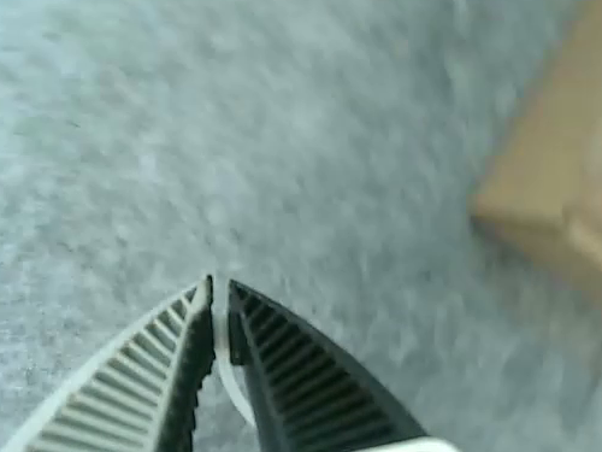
The camera sees the point at 247,62 at a depth of 17 cm.
In the comparison between the point at 112,52 and the point at 94,371, the closer to the camera is the point at 94,371.
Looking through the camera, the point at 518,311 is about 20 cm away.
Relative to the camera, the point at 401,338 sits at a depth of 19 cm.
The camera sees the point at 467,222 at a depth of 19 cm.
